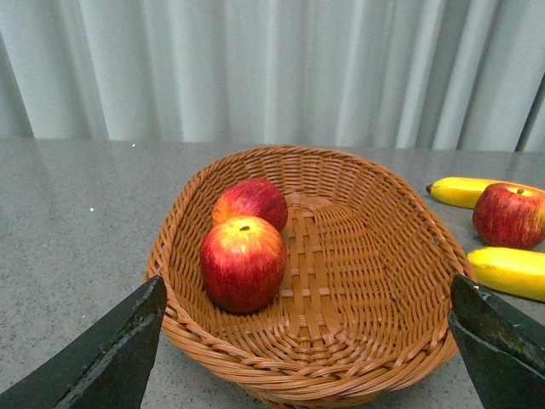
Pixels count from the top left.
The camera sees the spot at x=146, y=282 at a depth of nine centimetres.
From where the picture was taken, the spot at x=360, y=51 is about fifty-eight centimetres away.
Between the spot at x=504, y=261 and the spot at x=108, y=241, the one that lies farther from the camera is the spot at x=108, y=241.
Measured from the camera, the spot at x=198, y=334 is eighteen centimetres away.
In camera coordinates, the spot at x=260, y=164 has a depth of forty-three centimetres.
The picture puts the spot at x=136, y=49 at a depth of sixty-one centimetres.
